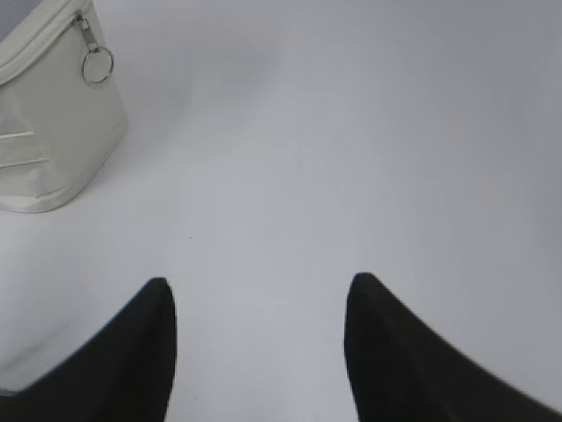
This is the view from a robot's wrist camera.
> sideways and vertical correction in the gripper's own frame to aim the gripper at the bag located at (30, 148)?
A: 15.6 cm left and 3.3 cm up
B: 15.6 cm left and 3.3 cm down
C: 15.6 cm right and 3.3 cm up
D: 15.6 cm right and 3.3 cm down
B
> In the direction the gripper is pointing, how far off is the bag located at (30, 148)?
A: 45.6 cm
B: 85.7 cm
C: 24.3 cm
C
